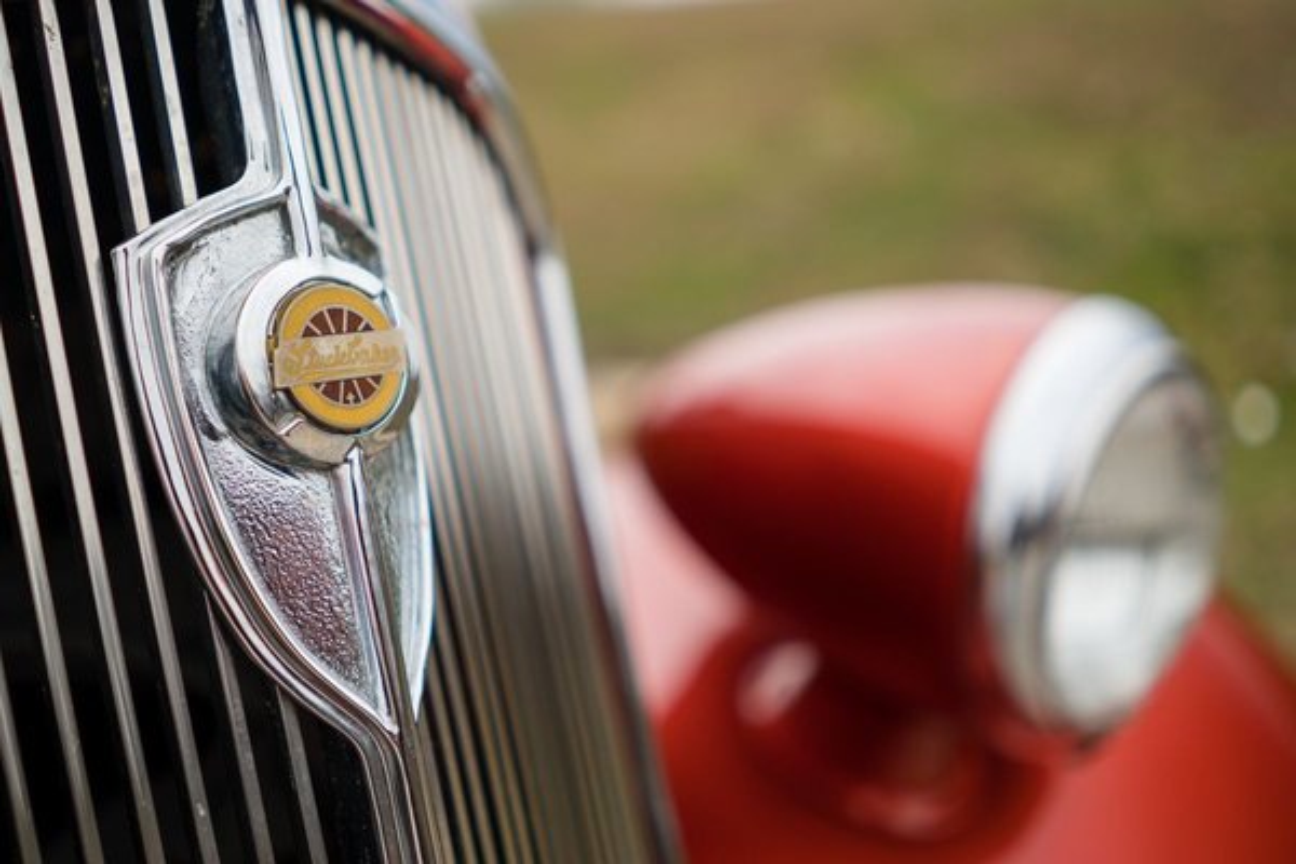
- the headlight lens at [1096, 517] real-world length: 20cm.
- the headlight chrome rim real-world length: 20cm.
- the badge chrome ring width: 7cm.
- sensor-to-badge chrome ring distance: 65cm.
- the headlight lens at [1096, 517] range from camera: 91cm.
